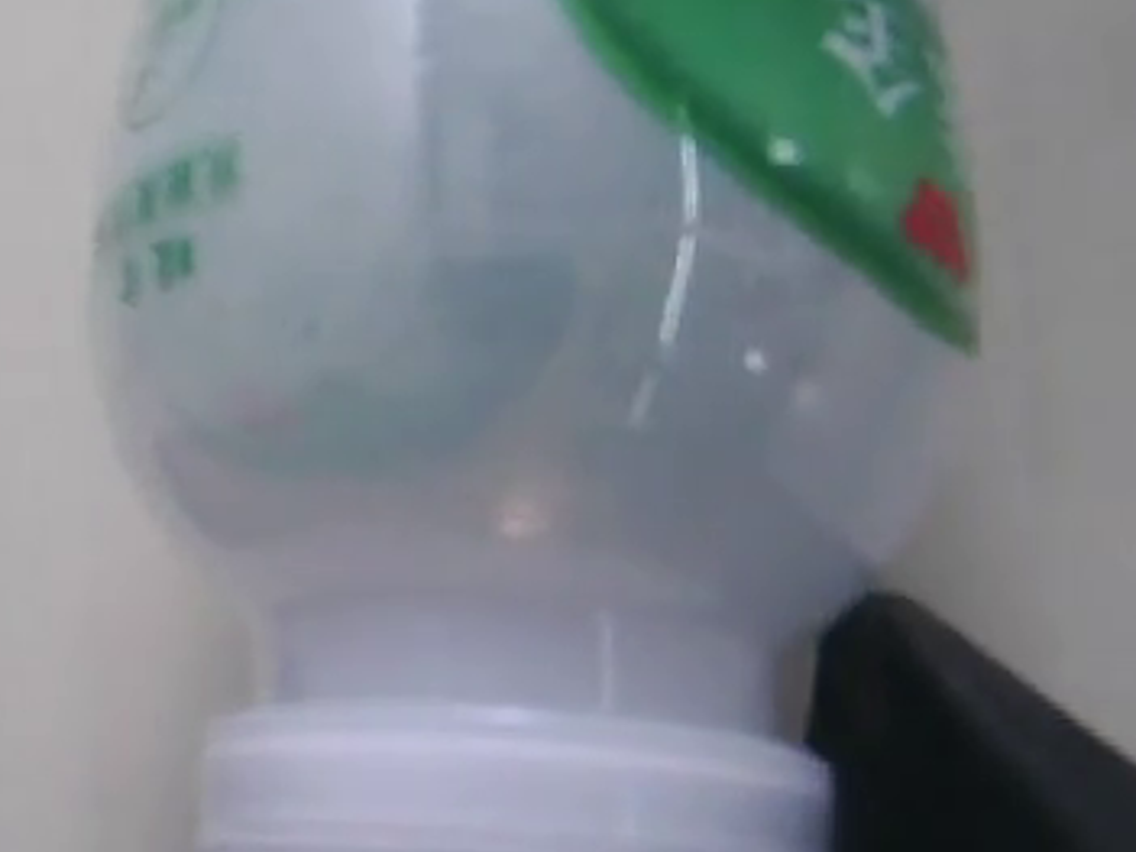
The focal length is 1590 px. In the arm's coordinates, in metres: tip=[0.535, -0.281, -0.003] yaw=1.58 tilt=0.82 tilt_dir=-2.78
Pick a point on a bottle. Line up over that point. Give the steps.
Bottle: at (396, 315)
Where the gripper would land: (378, 699)
Gap right in the image ≈ 0.013 m
Gap up in the image ≈ 0.016 m
Image right, in the arm's axes = (cos(yaw), sin(yaw)) = (cos(1.58), sin(1.58)) = (-0.009, 1.000)
Image up, in the arm's axes = (-sin(yaw), cos(yaw)) = (-1.000, -0.009)
Move = gap right × image right + gap up × image up = 0.013 × (-0.009, 1.000) + 0.016 × (-1.000, -0.009) = (-0.016, 0.013) m
New position = tip + move = (0.535, -0.281) + (-0.016, 0.013) = (0.519, -0.268) m
Length of the move = √((-0.016)² + 0.013²) = 0.021 m
Already lined up (within 0.02 m)? 0.021 ≥ 0.02, so no
